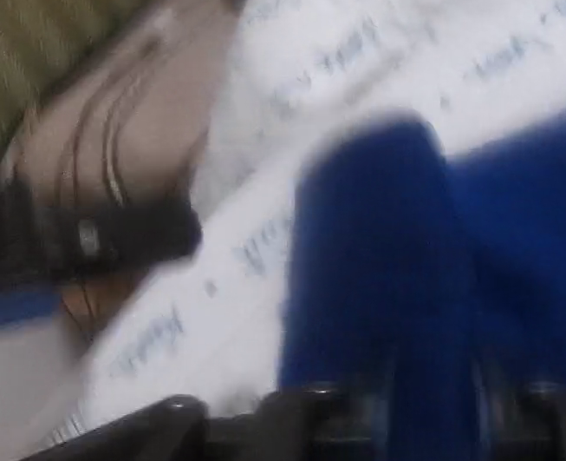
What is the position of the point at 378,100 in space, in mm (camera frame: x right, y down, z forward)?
(44, -62, 300)

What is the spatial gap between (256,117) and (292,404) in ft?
0.936

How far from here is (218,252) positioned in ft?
0.950

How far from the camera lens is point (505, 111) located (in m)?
0.241

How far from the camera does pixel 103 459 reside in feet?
0.268

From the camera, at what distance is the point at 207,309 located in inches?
10.55

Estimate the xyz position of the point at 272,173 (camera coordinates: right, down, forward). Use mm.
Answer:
(-5, -27, 307)

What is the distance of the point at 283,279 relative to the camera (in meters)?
0.251

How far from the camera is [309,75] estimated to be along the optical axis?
0.366m

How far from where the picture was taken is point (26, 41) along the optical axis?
958 mm

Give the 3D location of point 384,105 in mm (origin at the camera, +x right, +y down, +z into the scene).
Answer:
(46, -58, 294)

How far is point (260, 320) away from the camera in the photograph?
9.56 inches

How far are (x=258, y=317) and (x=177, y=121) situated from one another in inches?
12.39

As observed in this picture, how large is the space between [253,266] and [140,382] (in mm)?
68

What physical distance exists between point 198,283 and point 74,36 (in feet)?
2.840

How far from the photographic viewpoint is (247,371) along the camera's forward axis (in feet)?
0.751
